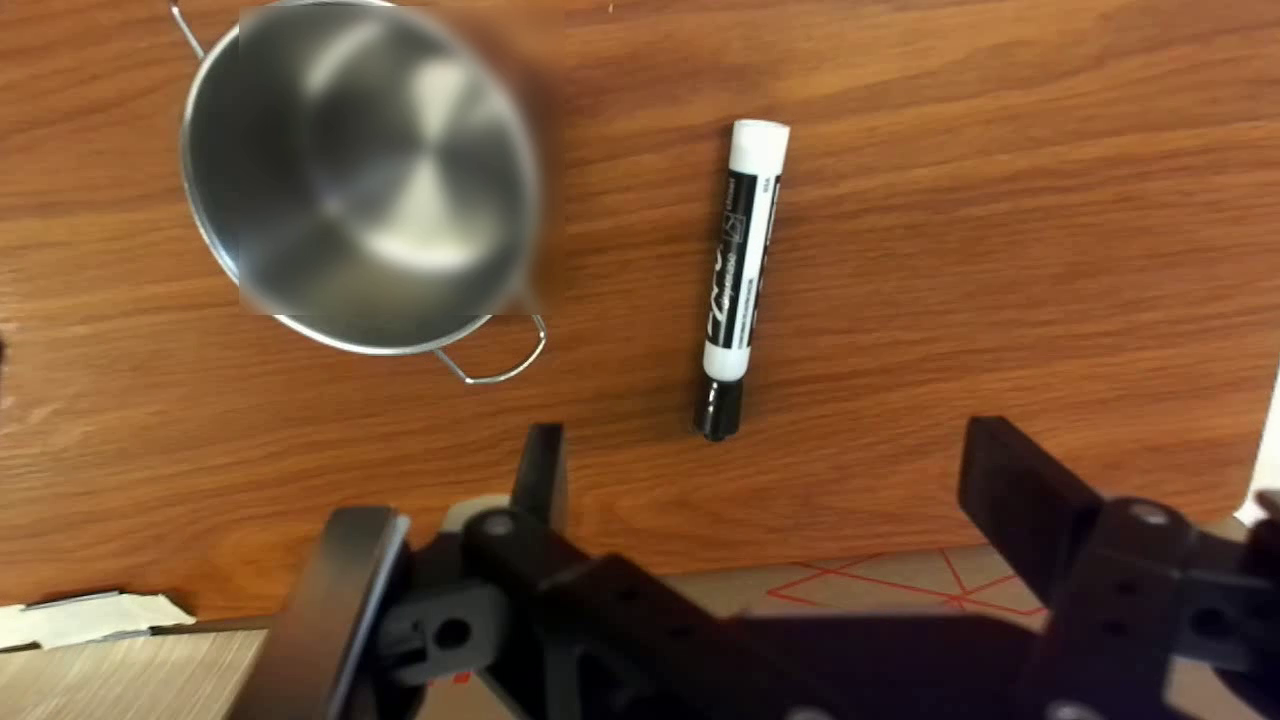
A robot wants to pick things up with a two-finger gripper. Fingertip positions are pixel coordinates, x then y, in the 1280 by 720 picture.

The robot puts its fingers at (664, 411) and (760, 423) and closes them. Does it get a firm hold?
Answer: No

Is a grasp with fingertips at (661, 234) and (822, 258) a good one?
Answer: Yes

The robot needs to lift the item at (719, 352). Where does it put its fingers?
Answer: [[680, 286], [786, 296]]

